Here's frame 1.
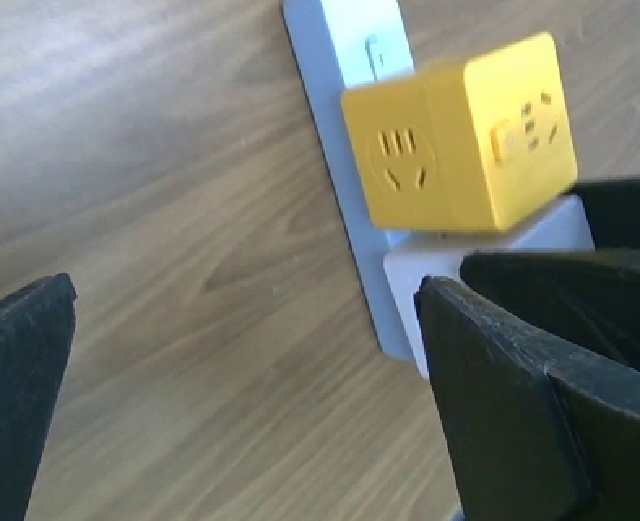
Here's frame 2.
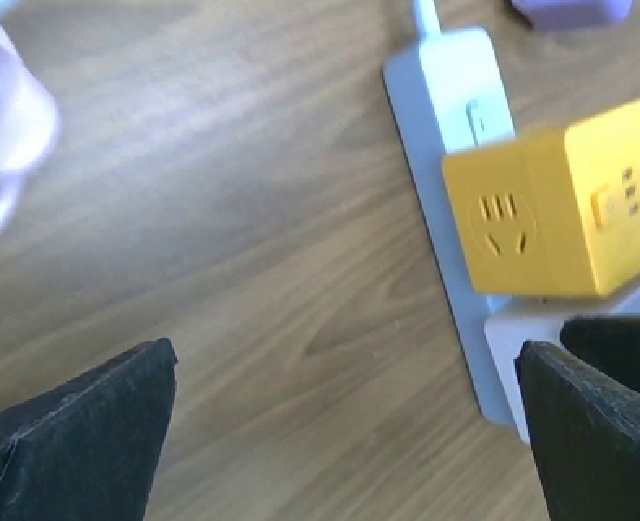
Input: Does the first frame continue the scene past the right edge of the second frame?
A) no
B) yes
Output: B)
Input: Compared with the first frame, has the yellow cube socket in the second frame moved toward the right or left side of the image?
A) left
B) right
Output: B)
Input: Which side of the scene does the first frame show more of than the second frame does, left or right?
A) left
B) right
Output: B)
